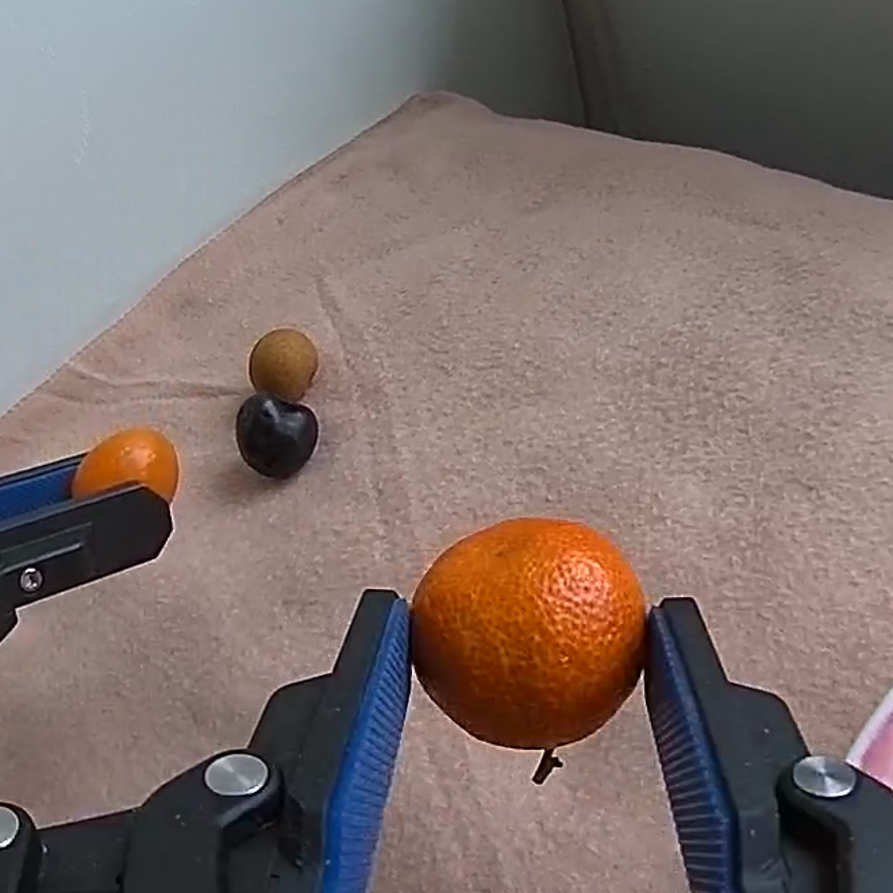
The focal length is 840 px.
Q1. Looking at the picture, what's the actual width of the tangerine?
Options: 3.6 cm | 2.3 cm
A1. 3.6 cm

